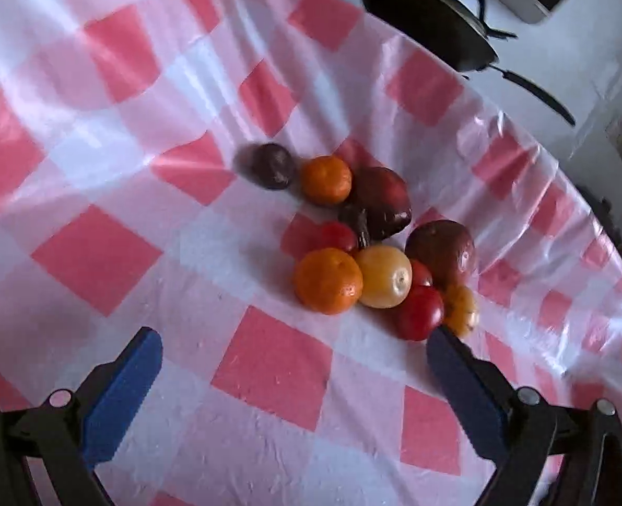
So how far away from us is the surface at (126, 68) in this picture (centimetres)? Estimated at 14.5 cm.
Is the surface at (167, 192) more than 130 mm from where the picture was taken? Yes
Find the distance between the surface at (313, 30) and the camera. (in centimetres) Approximately 24.1 cm.
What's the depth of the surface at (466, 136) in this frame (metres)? That's 0.260 m.
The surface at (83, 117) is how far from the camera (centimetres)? 14.0 cm.
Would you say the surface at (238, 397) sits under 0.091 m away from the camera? No
